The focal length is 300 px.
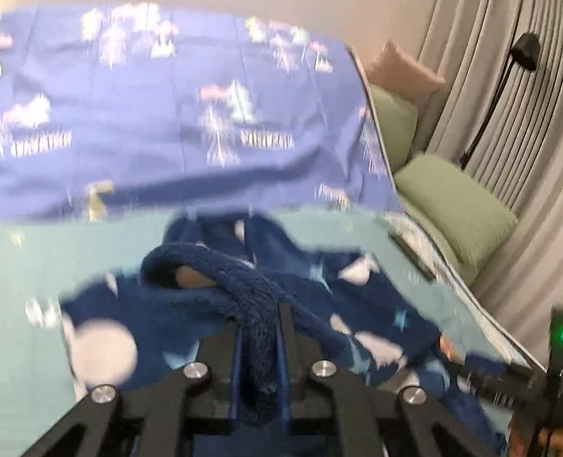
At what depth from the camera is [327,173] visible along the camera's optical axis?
0.864 metres

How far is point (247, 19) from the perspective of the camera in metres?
0.923

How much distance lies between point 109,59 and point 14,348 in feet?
2.704

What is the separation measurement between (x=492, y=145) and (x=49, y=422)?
1.515 metres

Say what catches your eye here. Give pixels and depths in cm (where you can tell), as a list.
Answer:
- grey curtain [561, 103]
- dark blue fleece garment [368, 316]: 31.5 cm

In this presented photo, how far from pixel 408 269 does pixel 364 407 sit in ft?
1.914

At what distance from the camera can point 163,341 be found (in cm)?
23.1

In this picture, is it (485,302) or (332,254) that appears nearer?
(332,254)

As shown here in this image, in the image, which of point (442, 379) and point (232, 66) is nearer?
point (442, 379)

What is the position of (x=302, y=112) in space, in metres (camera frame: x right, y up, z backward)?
(0.072, 0.378, -0.921)

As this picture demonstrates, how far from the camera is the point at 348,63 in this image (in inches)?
43.18

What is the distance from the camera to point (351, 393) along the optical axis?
0.224ft

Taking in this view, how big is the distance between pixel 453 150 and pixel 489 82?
1.326 ft

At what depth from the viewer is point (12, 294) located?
0.746ft

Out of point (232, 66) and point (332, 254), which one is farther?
point (232, 66)

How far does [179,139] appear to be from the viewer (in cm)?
65.0

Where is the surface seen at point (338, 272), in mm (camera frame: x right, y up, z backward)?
(73, -55, -373)

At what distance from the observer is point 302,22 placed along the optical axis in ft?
3.401
